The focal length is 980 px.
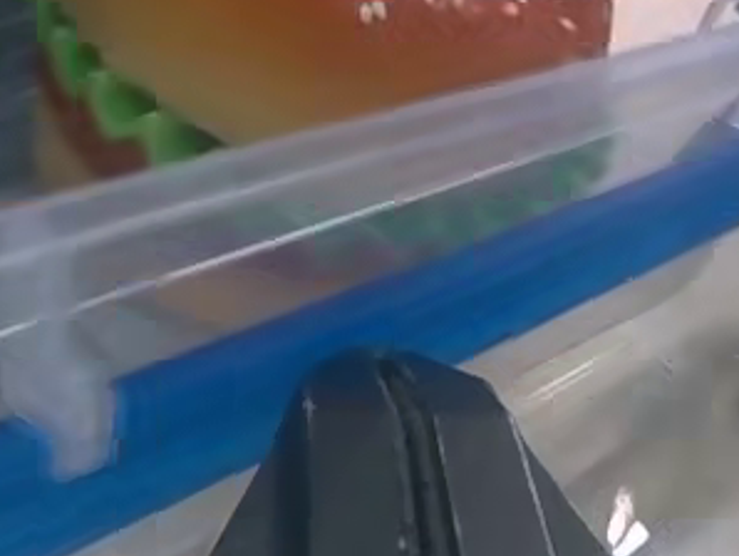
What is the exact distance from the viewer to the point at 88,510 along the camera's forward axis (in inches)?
4.84

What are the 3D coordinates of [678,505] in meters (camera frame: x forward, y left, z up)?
(0.201, -0.063, -0.046)

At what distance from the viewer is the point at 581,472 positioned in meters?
0.201

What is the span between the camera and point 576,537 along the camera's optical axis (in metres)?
0.070

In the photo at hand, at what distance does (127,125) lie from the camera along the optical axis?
15.5cm

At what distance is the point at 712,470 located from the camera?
21.0 centimetres

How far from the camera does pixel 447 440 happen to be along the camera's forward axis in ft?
0.252

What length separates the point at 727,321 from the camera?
0.250 meters

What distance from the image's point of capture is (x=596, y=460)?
20.5 cm

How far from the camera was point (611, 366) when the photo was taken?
229 millimetres
